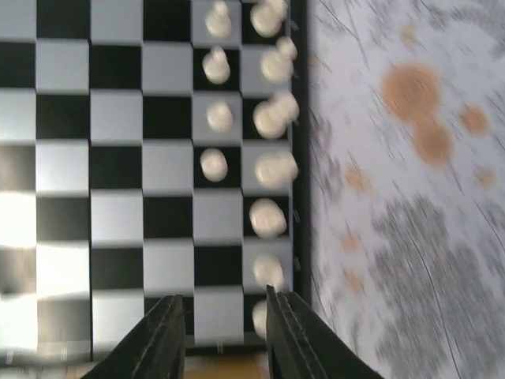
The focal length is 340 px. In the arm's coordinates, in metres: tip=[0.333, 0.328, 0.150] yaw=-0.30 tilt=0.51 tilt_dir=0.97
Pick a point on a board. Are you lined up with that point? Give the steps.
Board: pixel (114, 169)
Spot straight below the gripper: (205, 253)
Offset right in the image ≈ -0.056 m
Offset up in the image ≈ 0.054 m
Image right, in the arm's axes = (cos(yaw), sin(yaw)) = (cos(-0.30), sin(-0.30)) = (0.955, -0.296)
Image up, in the arm's axes = (-sin(yaw), cos(yaw)) = (0.296, 0.955)
Move = offset right * image right + offset up * image up = -0.056 * (0.955, -0.296) + 0.054 * (0.296, 0.955) = (-0.037, 0.068) m
New position = tip + move = (0.333, 0.328) + (-0.037, 0.068) = (0.296, 0.396) m
Distance to move = sqrt((-0.037)^2 + 0.068^2) = 0.077 m
Lined up (within 0.02 m)? 0.077 >= 0.02, so no
